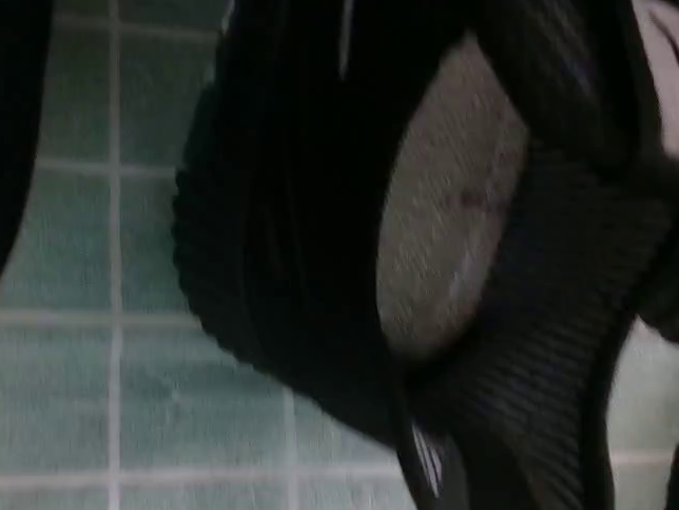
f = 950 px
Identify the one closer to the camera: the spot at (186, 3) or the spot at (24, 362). spot at (24, 362)
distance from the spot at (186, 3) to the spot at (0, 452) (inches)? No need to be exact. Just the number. 6
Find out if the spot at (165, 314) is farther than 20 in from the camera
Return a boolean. False
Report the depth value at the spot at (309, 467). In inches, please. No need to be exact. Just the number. 11
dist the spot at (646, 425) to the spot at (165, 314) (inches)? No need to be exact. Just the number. 7
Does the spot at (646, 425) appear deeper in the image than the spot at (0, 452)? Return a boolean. True
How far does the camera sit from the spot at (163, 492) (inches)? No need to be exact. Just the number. 10
